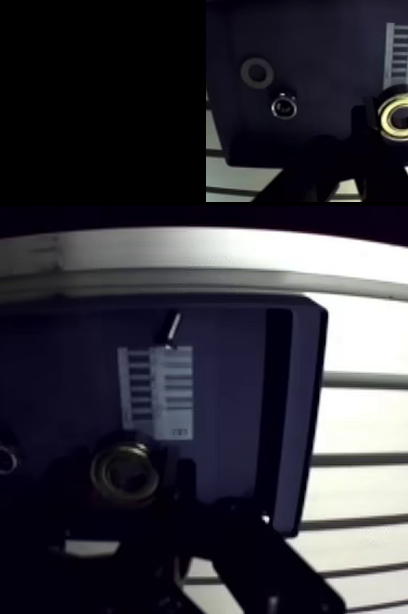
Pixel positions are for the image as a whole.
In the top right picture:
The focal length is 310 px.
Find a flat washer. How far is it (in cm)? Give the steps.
Location: (256, 72)
Edges: (245, 61), (269, 85)
Size in the image = sqrt((269 - 245)^2 + (85 - 61)^2) = 34 px
True size ≈ 2.3 cm
Depth = focal length * true size / size in the image = 310 * 2.3 / 34 = 21.0 cm
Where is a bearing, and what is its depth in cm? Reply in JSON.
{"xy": [386, 116], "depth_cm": 17.6}
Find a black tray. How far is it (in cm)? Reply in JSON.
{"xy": [323, 28], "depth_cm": 19.5}
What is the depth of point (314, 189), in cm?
11.0
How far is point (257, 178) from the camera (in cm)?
26.1
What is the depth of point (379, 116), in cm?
17.6
